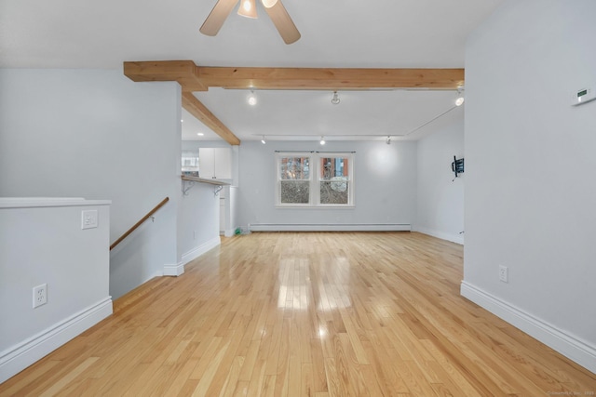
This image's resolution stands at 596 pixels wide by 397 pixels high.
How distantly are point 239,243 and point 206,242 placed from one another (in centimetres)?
96

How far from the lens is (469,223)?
2381 mm

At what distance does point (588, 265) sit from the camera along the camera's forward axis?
1385 mm

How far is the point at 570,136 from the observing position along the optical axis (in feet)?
4.87

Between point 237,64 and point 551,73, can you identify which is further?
point 237,64

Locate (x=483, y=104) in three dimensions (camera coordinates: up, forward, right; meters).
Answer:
(0.79, 2.19, 1.57)

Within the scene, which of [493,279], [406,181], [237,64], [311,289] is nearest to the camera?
[493,279]

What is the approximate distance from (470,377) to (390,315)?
708 mm

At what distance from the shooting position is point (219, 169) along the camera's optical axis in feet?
21.6

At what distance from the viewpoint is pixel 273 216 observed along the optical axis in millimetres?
6844

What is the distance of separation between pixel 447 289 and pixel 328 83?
8.64 ft

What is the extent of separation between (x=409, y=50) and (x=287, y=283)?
2776 mm

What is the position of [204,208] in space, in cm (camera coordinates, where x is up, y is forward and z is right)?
(-17, 435, -157)

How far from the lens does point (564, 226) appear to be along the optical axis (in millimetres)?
1508

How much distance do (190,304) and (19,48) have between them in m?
3.17

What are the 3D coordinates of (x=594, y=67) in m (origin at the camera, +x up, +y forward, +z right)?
(0.70, 1.38, 1.57)

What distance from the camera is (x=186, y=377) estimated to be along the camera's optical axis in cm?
129

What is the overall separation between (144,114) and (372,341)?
10.9ft

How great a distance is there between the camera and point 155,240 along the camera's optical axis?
3.08 metres

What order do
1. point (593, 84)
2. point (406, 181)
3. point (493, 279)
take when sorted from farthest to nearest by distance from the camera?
point (406, 181) > point (493, 279) > point (593, 84)

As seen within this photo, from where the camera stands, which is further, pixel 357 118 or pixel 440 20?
pixel 357 118

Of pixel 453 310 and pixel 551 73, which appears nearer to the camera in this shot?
pixel 551 73

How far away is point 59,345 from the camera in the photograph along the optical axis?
5.10 ft
